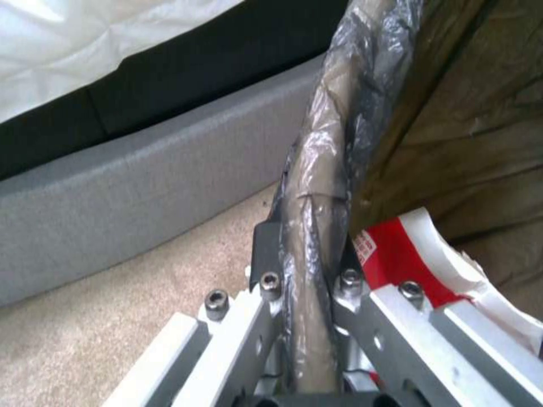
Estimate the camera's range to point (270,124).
548 mm from the camera.
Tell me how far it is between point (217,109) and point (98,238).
I get 271 mm.
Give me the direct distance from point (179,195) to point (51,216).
I'd say 195 mm.
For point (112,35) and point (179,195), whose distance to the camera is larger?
Point (179,195) is further.
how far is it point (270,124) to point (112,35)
Estimated: 289 mm.
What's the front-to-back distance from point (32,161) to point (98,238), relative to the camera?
Around 89 mm, I think.
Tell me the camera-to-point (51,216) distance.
Looks like 425 mm.
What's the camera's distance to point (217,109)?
Roughly 481 mm.
